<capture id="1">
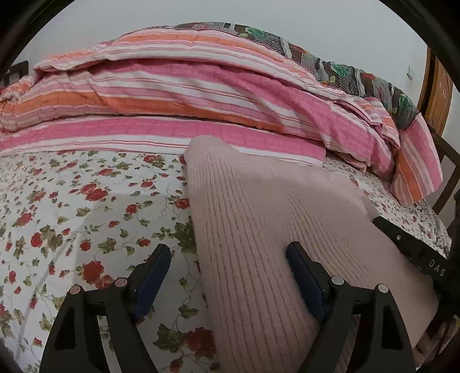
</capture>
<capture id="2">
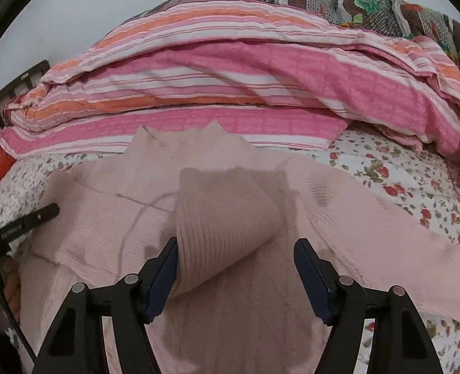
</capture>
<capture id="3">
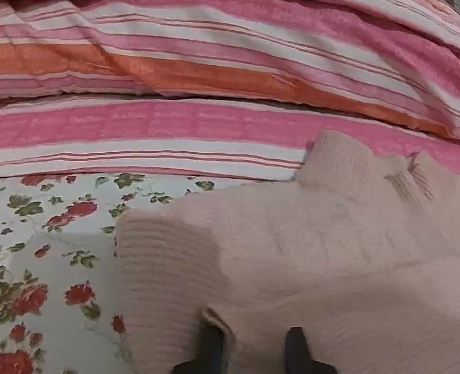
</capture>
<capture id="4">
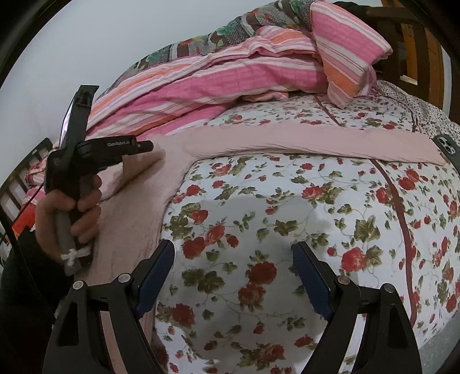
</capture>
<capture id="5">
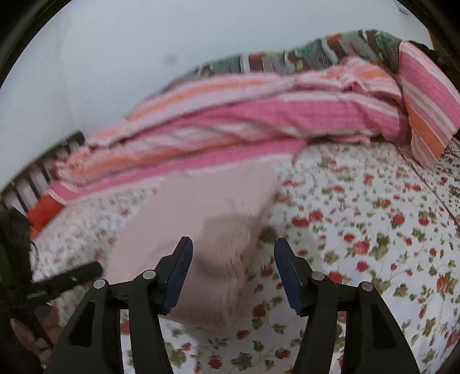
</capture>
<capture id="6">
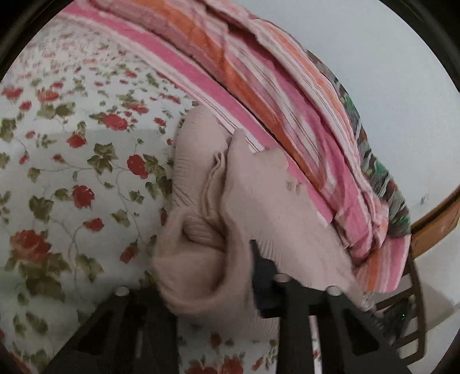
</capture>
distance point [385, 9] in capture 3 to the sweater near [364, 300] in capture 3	270mm
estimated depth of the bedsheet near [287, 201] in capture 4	147mm
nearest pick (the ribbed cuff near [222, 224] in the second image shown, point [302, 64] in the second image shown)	the ribbed cuff near [222, 224] in the second image shown
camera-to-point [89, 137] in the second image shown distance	330mm
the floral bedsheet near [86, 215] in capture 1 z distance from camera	129mm
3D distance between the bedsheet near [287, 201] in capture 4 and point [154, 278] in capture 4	117mm
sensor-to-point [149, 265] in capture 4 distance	81mm
